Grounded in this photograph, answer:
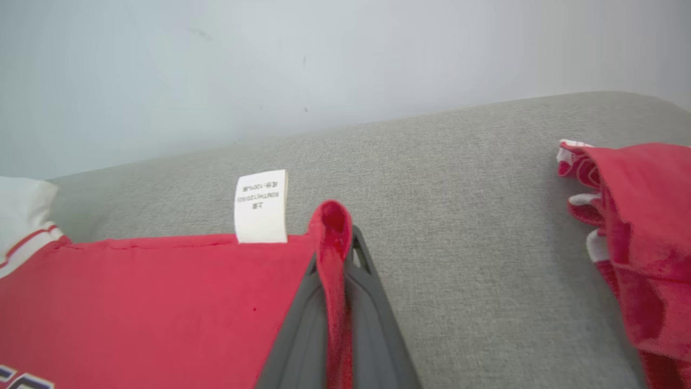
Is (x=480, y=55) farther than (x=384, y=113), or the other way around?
(x=384, y=113)

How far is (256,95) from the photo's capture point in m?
0.51

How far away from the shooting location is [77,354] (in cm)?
15.6

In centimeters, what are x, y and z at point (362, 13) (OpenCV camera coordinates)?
(2.8, -30.7, 39.6)

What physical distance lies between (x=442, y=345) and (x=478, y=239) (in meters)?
0.07

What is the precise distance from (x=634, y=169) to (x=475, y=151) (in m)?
0.11

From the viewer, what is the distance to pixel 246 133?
1.905 feet

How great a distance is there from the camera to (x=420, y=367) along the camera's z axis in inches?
4.92

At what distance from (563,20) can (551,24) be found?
0.054 ft

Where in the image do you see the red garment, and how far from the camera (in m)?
(162, 302), 0.167 m

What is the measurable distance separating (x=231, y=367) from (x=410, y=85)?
0.49 m

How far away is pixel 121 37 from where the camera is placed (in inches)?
17.66

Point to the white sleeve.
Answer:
(21, 216)

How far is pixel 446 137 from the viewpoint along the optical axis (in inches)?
9.20

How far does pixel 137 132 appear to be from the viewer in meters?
0.61

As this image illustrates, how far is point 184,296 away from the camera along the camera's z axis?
0.543 feet

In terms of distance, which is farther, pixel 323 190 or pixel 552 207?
pixel 323 190

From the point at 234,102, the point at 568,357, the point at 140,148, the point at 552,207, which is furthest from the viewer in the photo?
the point at 140,148

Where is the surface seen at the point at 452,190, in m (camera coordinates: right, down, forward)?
(0.077, -0.018, 0.189)

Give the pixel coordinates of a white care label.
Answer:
(261, 207)
